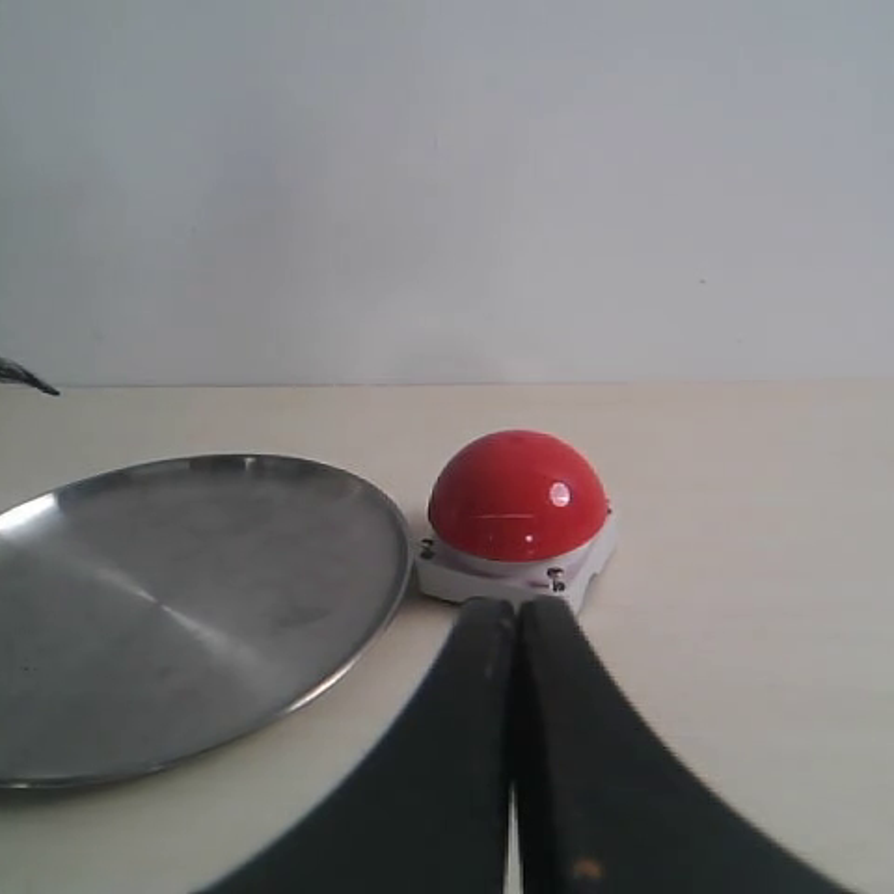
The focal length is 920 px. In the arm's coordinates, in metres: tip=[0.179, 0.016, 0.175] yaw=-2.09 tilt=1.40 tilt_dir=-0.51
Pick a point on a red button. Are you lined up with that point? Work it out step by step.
Red button: pixel (518, 496)
Going straight down, the gripper lands: below the image
Offset right in the image ≈ -0.001 m
Offset up in the image ≈ 0.280 m
Image right, in the arm's axes = (cos(yaw), sin(yaw)) = (cos(-2.09), sin(-2.09)) = (-0.496, -0.868)
Image up, in the arm's axes = (-sin(yaw), cos(yaw)) = (0.868, -0.496)
Move = offset right × image right + offset up × image up = -0.001 × (-0.496, -0.868) + 0.280 × (0.868, -0.496) = (0.244, -0.138) m
Goal = tip + move = (0.179, 0.016) + (0.244, -0.138) = (0.423, -0.122) m
Length of the move = √(0.244² + (-0.138)²) = 0.280 m
Lined up (within 0.02 m)? 0.280 ≥ 0.02, so no
